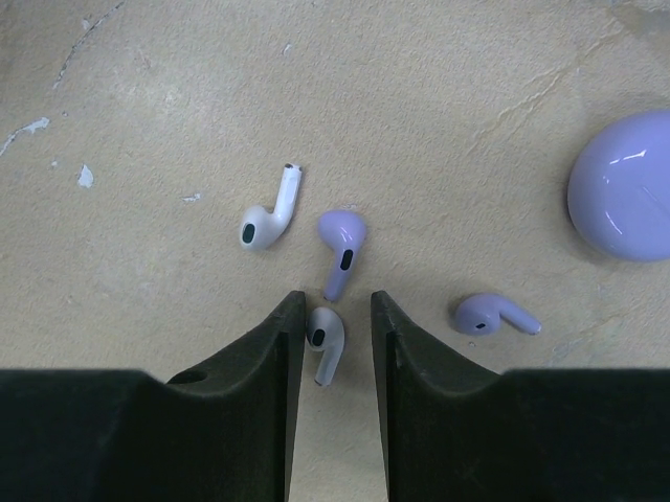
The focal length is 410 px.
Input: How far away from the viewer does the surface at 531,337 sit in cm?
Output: 15.9 cm
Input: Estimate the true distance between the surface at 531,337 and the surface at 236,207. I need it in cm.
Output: 12.2 cm
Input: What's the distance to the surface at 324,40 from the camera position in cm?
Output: 13.2 cm
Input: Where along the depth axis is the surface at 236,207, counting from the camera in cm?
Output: 14.4 cm
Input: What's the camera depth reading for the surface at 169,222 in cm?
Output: 14.5 cm
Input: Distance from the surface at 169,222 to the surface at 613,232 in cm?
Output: 15.2 cm
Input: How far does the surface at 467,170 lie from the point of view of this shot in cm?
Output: 14.3 cm
